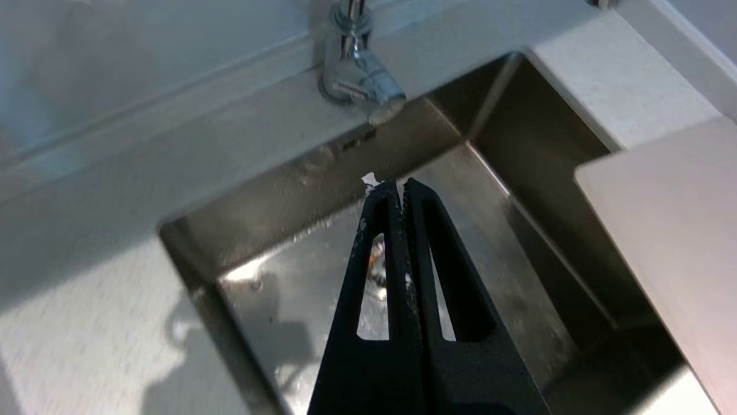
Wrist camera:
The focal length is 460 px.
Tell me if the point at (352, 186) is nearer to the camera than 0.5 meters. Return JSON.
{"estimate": false}
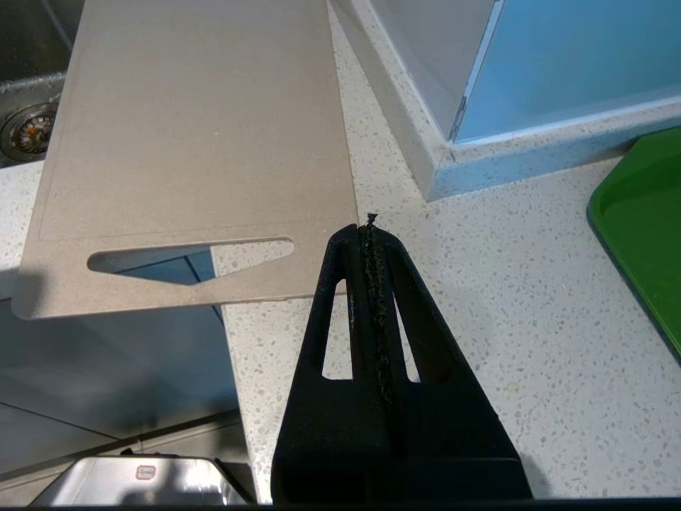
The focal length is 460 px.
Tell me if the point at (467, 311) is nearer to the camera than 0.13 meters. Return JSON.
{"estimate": false}
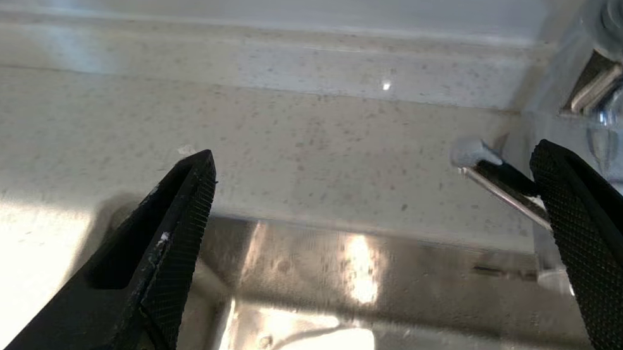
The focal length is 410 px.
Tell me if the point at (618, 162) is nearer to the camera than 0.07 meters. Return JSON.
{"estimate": false}
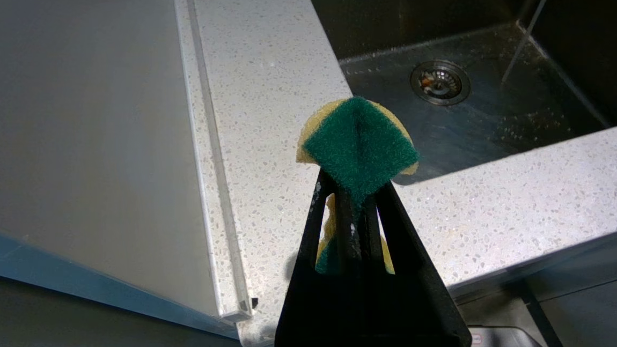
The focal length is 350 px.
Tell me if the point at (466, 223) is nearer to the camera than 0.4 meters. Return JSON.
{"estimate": true}
